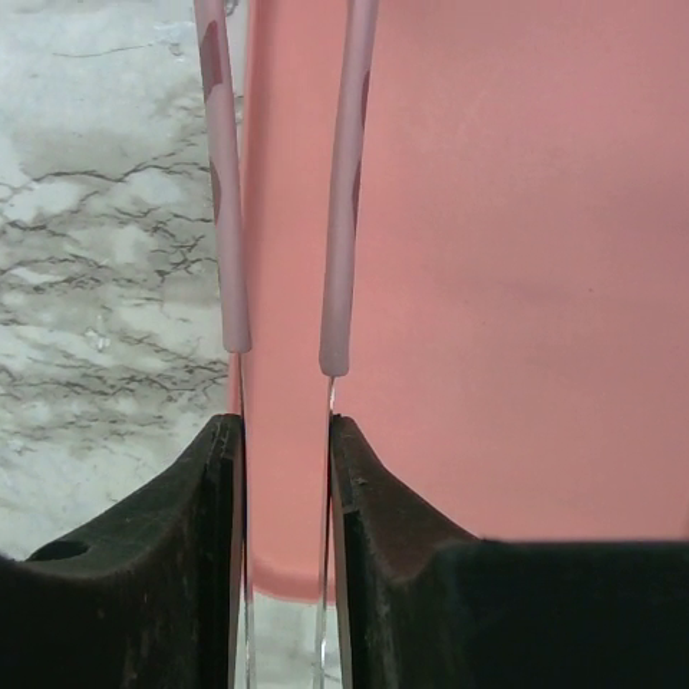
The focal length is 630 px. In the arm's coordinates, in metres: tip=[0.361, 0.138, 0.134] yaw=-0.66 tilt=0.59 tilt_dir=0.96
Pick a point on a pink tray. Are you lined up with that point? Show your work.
Pink tray: pixel (560, 287)
Going straight down, the gripper lands at: (309, 315)
Offset right in the image ≈ 0.104 m
Offset up in the image ≈ 0.011 m
Image right, in the arm's axes = (cos(yaw), sin(yaw)) = (cos(-0.66), sin(-0.66)) = (0.790, -0.613)
Image up, in the arm's axes = (-sin(yaw), cos(yaw)) = (0.613, 0.790)
Move = offset right × image right + offset up × image up = 0.104 × (0.790, -0.613) + 0.011 × (0.613, 0.790) = (0.089, -0.055) m
Goal = tip + move = (0.361, 0.138) + (0.089, -0.055) = (0.450, 0.083) m
Distance to move = √(0.089² + (-0.055)²) = 0.105 m
Lined up (within 0.02 m)? 0.105 ≥ 0.02, so no
